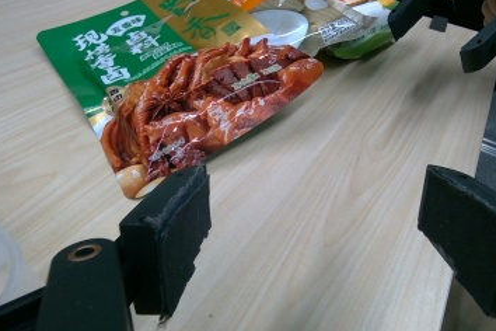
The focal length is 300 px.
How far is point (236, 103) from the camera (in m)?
0.217
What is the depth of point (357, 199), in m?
0.197
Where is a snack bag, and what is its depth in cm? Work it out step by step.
Position in the image: (175, 83)
Edge pixels: (87, 116), (257, 21)
Size in pixels = sqrt((257 - 87)**2 + (116 - 21)**2) = 195 px
True size ~ 15.6 cm
Depth = focal length * true size / size in pixels = 300 * 15.6 / 195 = 24.0 cm
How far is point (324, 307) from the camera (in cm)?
15.0
